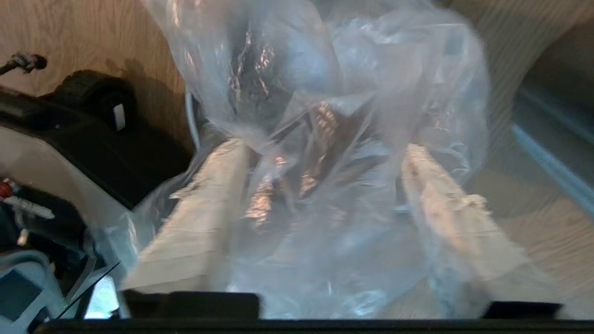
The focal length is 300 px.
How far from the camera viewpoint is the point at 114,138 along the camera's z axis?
0.43 meters

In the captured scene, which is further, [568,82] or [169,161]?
[169,161]

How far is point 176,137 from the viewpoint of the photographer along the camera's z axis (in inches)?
24.62

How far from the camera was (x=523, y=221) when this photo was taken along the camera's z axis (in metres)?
0.51

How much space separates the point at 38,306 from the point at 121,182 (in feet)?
0.77

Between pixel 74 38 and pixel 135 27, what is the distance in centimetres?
14.8

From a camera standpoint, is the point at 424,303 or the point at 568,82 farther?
the point at 424,303

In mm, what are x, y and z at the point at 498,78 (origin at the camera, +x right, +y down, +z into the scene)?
(281, -125, 417)

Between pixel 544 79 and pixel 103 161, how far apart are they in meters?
0.58

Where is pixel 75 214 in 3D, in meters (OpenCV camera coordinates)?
(-0.325, 0.068, 0.437)

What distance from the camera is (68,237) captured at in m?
0.54

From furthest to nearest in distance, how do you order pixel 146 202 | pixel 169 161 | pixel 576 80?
pixel 169 161 > pixel 146 202 > pixel 576 80

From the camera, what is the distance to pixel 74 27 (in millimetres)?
567

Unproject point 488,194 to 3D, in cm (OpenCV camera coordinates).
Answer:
(32.1, 4.4, 50.0)

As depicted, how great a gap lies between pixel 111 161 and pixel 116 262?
16.4cm

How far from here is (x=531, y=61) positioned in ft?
1.30

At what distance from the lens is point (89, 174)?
0.38 metres

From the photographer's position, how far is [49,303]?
461 mm

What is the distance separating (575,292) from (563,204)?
202 mm

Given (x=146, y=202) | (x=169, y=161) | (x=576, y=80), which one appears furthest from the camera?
(x=169, y=161)

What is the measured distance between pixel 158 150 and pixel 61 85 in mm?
179

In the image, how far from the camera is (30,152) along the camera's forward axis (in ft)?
1.25
